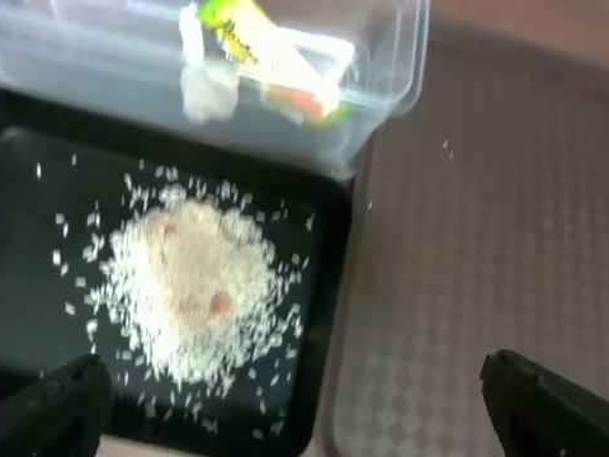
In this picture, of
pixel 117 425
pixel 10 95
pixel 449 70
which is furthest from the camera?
pixel 449 70

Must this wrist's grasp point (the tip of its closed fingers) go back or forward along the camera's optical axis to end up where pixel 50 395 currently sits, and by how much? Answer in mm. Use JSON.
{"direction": "back", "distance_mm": 23}

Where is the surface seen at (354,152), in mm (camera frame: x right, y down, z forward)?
(39, -59, 323)

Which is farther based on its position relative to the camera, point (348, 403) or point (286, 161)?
point (286, 161)

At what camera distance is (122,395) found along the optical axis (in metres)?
0.255

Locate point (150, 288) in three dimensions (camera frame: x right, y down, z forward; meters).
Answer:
(-0.104, 0.041, 0.275)

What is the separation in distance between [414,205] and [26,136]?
30.0cm

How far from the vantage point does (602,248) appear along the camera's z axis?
359 mm

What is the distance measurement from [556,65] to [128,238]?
1.417 feet

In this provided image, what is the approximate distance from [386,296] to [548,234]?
0.160m

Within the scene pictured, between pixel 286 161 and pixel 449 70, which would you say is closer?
pixel 286 161

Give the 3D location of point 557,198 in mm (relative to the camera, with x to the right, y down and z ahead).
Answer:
(223, -26, 366)

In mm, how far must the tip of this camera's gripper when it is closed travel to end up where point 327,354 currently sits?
176

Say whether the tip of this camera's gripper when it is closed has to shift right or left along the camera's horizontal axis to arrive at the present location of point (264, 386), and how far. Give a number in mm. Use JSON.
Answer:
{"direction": "left", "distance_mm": 23}

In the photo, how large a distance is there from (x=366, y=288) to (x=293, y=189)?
0.299 ft

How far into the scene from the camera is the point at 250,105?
0.871 ft

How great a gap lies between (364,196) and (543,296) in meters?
0.165

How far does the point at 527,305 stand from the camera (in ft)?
1.076

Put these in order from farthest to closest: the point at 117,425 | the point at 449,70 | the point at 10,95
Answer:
the point at 449,70
the point at 10,95
the point at 117,425

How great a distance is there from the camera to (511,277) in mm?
334

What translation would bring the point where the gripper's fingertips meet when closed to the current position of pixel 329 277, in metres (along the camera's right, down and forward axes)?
(0.021, 0.000, 0.196)

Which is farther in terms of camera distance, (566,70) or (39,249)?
(566,70)

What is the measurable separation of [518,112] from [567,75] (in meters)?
0.084

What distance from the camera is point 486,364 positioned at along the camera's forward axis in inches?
11.97

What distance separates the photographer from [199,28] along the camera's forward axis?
1.035 ft

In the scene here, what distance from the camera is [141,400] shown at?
10.07 inches

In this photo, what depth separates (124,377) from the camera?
0.847ft
